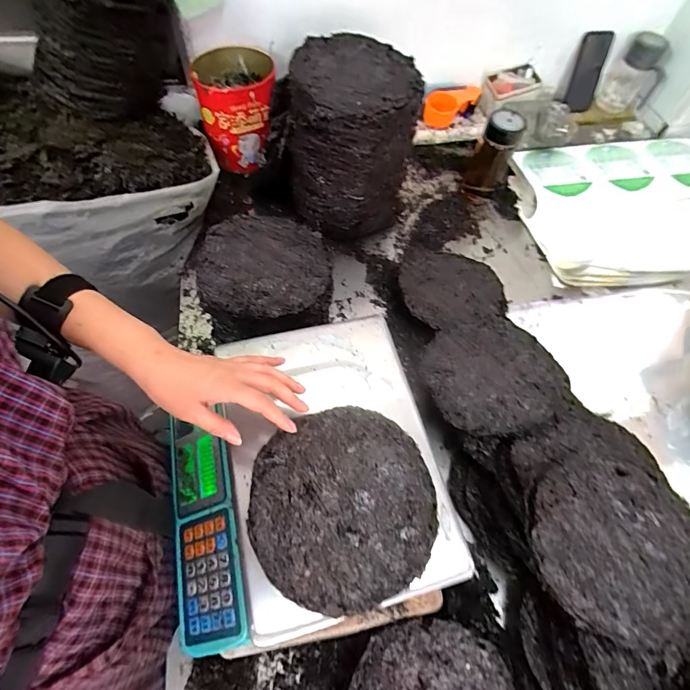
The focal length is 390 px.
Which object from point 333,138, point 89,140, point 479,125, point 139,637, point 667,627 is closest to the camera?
point 139,637

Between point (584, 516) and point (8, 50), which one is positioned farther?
point (8, 50)

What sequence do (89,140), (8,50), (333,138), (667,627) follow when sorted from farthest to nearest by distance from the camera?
1. (8,50)
2. (89,140)
3. (333,138)
4. (667,627)

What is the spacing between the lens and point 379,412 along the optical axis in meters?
0.472

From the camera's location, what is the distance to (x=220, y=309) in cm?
56.9

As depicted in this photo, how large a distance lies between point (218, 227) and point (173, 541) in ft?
1.485

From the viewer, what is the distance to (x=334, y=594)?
14.60 inches

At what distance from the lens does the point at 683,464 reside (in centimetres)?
71.2

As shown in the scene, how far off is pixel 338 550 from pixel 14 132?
906 millimetres

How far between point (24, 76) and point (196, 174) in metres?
0.436

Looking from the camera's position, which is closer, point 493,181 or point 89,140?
point 89,140

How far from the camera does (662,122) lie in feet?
3.359

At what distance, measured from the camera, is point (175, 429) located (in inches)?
20.15

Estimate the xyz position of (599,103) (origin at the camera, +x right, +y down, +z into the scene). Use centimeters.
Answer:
(71.5, -68.0, 109.2)

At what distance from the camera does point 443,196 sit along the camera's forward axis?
0.922 m

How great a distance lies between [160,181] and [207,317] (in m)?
0.269

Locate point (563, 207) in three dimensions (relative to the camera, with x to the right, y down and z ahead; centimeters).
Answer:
(48.9, -30.8, 86.9)

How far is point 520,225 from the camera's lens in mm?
893

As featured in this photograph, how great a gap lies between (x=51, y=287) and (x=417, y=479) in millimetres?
399

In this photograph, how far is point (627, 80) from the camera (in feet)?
3.421

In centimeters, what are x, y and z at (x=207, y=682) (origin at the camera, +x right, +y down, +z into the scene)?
(-16.7, 41.0, 47.2)

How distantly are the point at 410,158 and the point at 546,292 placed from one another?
1.497 feet

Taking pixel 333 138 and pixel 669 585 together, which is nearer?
pixel 669 585
